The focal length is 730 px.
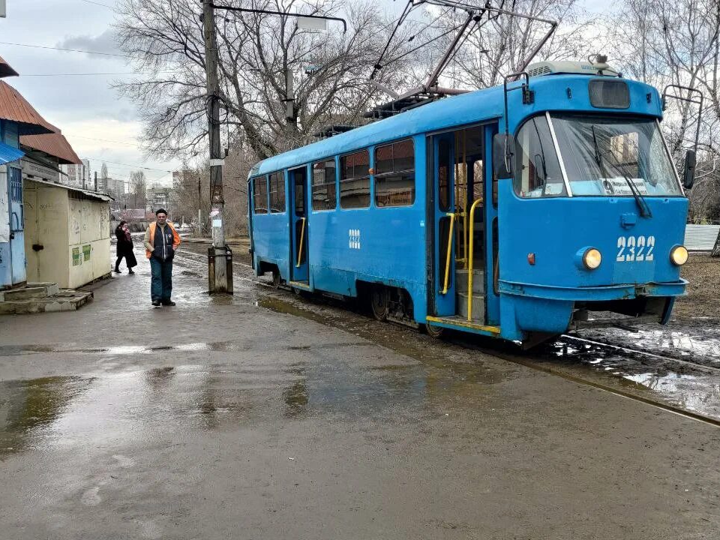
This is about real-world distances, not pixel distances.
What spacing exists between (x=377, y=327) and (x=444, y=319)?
207 centimetres

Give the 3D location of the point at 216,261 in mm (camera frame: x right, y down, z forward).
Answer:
(-3043, -184, 15593)

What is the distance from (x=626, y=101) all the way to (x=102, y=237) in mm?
16059

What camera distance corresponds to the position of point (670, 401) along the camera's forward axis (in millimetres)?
6256

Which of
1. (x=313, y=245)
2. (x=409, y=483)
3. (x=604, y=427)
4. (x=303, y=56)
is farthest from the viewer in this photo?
(x=303, y=56)

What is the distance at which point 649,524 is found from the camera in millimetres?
3800

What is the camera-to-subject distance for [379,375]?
749 centimetres

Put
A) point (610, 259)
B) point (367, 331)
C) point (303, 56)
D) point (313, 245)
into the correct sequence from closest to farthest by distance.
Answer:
1. point (610, 259)
2. point (367, 331)
3. point (313, 245)
4. point (303, 56)

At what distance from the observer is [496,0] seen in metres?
24.5

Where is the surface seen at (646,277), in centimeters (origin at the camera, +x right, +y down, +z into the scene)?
(301, 7, 748)

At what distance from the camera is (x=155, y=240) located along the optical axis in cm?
1336

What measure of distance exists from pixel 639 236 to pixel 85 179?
3780 cm

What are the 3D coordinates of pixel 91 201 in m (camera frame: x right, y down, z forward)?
(-6.94, -1.78, 19.20)

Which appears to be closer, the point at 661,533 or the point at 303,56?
the point at 661,533

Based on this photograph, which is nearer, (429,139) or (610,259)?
(610,259)

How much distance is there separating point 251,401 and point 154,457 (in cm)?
154

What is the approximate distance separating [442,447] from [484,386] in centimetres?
190

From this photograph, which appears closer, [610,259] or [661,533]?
[661,533]

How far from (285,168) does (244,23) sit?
1392 cm

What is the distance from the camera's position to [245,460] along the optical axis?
495 cm

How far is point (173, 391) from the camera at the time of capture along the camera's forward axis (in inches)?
274

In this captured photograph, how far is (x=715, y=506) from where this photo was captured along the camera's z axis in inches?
157

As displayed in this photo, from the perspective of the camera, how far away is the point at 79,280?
55.6 ft
